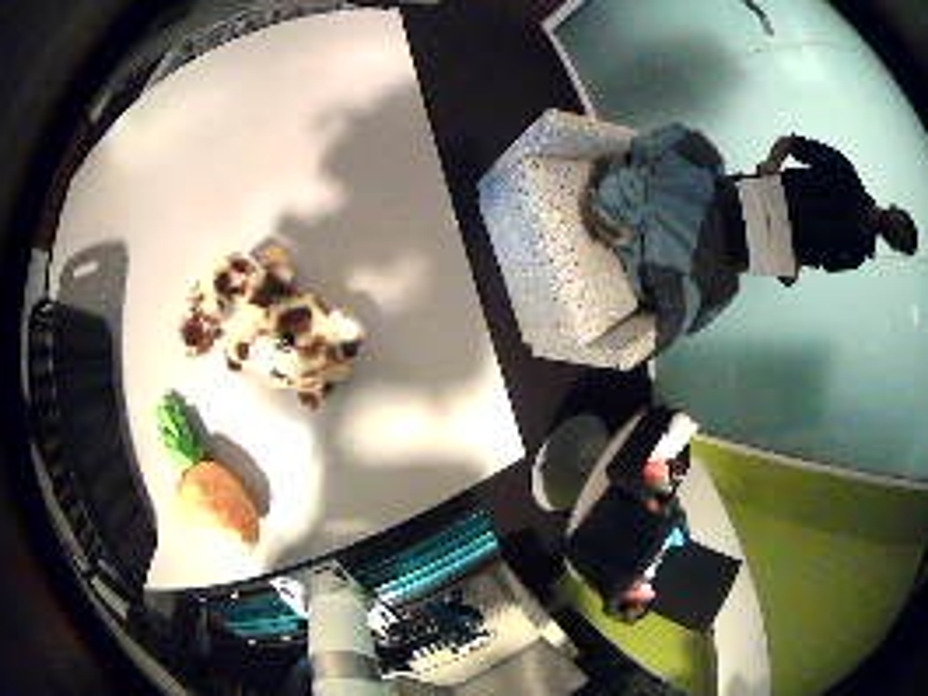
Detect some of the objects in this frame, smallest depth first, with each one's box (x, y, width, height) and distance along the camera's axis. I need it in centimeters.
blue cloth: [588, 122, 137, 228], 78.1 cm
white dotted armchair: [480, 108, 175, 263], 79.2 cm

